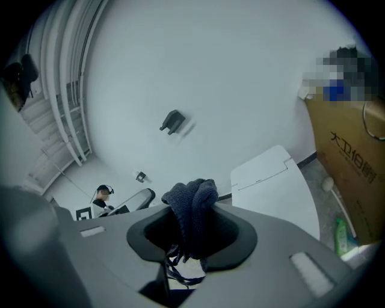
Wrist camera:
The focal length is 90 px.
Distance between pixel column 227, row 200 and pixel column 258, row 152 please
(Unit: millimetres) 781
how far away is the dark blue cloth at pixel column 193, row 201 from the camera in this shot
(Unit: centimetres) 8.8
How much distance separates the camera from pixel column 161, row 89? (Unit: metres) 0.542
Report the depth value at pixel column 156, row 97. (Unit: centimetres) 58.6
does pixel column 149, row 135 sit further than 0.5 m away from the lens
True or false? true
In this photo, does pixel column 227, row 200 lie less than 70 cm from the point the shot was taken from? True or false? false
